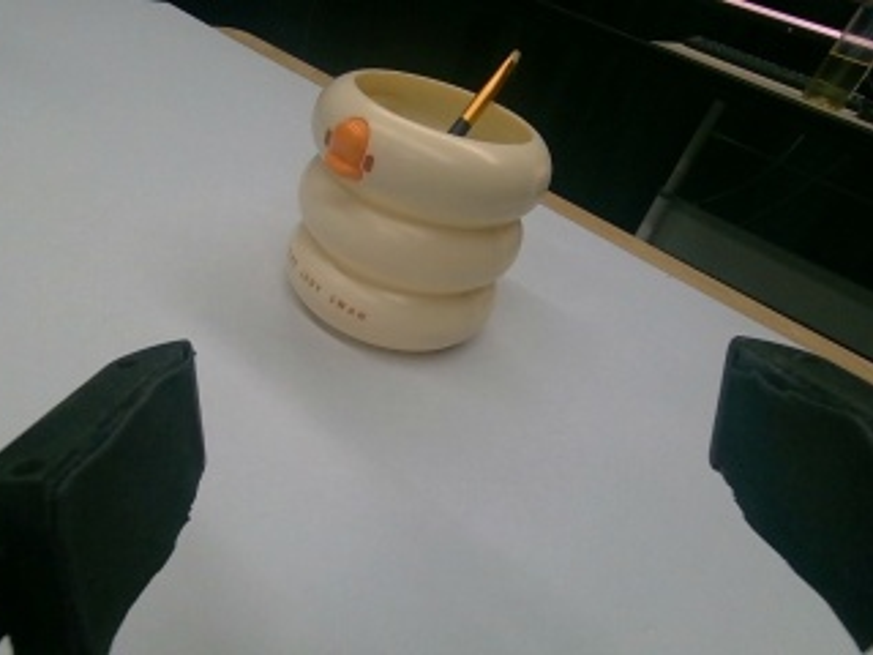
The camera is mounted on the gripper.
Question: Could you tell me the width of the cream ribbed holder? [m] A rough figure will do. Leave out the unit.
Answer: 0.10

Question: Please report the distance between the lens and the cream ribbed holder. [m] A rough figure will do. Leave out the unit.
Answer: 0.22

Question: How far does the small orange beak at pixel 347,159 sit from the cream ribbed holder at pixel 416,195? [m] A rough figure will do. Leave out the unit.
Answer: 0.03

